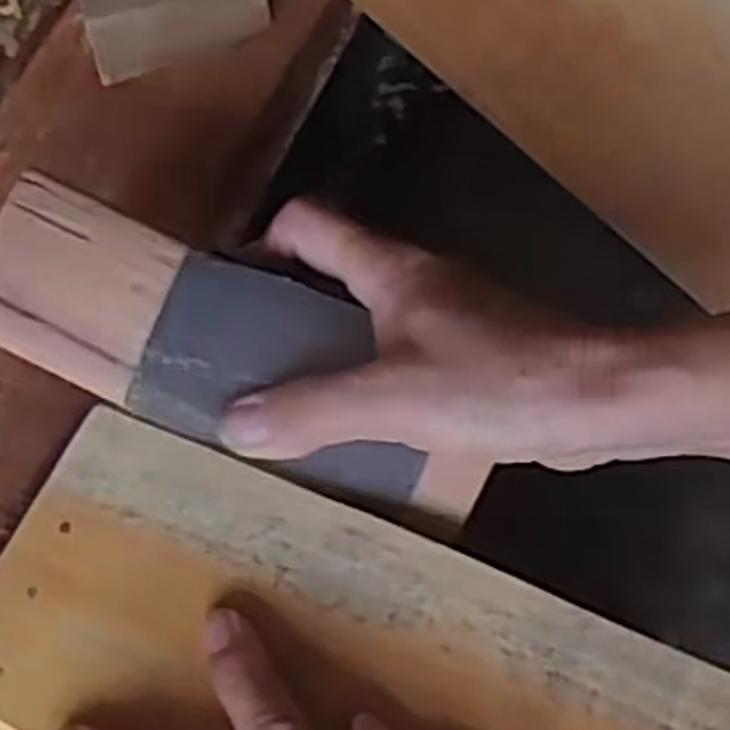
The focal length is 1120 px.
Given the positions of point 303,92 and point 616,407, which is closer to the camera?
point 616,407

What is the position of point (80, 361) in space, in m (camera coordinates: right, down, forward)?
(-0.093, -0.001, 0.365)

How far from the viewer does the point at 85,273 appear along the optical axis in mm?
362

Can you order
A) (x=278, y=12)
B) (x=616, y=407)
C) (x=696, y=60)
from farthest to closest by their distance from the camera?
1. (x=278, y=12)
2. (x=696, y=60)
3. (x=616, y=407)

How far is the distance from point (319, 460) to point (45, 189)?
0.125 meters

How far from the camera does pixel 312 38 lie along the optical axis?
1.647ft

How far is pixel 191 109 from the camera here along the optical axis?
0.491 m

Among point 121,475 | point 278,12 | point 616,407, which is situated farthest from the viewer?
point 278,12

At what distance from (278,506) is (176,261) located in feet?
0.278

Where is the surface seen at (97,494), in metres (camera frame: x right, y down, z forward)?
(-0.084, 0.040, 0.354)

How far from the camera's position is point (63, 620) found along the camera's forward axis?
0.340 m

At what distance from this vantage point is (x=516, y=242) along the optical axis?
0.469 meters

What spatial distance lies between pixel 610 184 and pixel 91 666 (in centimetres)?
27.7

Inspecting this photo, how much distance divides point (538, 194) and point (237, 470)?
0.630 feet

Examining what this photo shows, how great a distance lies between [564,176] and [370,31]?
0.397 ft

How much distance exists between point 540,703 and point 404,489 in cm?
7.5

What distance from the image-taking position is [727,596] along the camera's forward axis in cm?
42.3

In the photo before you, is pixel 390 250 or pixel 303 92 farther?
pixel 303 92

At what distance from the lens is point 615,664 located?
1.089 ft

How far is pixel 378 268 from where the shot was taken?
355mm

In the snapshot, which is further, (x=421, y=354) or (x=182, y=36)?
(x=182, y=36)

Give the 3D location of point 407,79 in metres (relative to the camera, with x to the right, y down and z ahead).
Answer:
(0.020, -0.133, 0.512)

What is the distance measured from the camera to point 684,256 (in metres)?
0.454
